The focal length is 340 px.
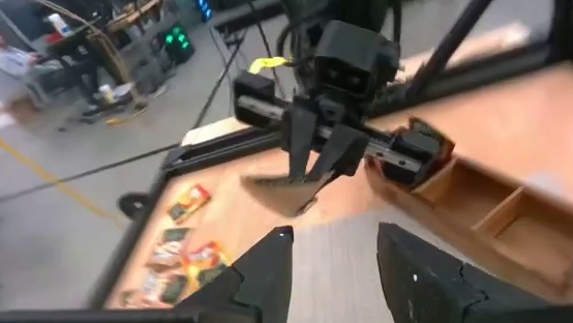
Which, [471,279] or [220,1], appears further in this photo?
[220,1]

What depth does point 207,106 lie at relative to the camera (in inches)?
132.14

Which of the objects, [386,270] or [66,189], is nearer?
[386,270]

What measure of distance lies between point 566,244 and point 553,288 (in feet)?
0.249

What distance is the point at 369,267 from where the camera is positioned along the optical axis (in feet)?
1.214

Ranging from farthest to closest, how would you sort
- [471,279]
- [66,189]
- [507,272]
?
[66,189]
[507,272]
[471,279]

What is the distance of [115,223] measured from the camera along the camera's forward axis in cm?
240.5

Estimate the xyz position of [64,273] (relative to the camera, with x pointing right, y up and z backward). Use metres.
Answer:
(-1.434, -0.728, -2.182)

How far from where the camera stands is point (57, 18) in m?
3.928

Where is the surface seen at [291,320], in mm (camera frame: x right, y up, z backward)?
(5, -174, -360)

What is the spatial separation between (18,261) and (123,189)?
886 mm

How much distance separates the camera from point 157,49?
15.809ft

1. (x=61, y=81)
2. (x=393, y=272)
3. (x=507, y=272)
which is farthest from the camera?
(x=61, y=81)

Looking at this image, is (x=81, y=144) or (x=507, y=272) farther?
(x=81, y=144)

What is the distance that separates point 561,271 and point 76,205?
3.289 m

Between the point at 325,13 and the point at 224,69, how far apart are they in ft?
12.724

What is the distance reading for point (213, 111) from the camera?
10.521 feet

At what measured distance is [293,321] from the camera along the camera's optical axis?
357mm

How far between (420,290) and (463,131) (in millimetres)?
468

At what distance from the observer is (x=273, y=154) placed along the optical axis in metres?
0.623

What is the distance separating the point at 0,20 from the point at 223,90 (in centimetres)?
263.5

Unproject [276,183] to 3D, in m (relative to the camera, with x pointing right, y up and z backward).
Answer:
(-0.007, -0.017, -0.248)

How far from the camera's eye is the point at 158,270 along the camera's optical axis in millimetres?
505
